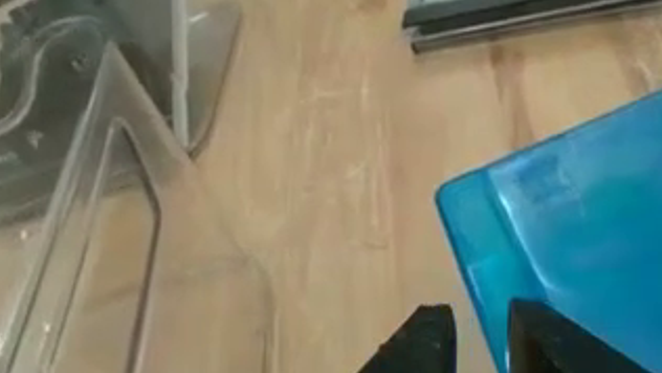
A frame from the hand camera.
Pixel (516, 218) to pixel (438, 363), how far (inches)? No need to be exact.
Estimated: 4in.
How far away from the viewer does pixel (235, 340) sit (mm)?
It's 242mm away.
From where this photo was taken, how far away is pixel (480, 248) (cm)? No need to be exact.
I'd estimate 17cm.
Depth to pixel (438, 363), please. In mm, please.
Estimated at 80mm.
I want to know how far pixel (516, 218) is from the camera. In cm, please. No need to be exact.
Looks like 18cm.
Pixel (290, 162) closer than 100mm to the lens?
Nope
